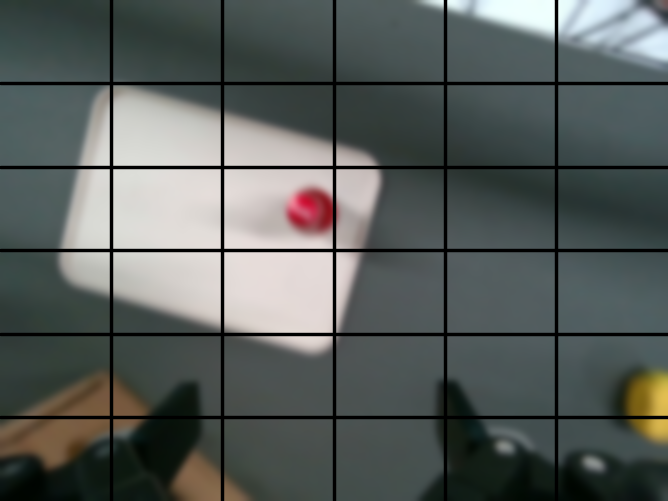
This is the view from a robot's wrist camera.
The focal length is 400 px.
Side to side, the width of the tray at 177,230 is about twenty-seven centimetres.
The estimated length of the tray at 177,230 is thirty-nine centimetres.
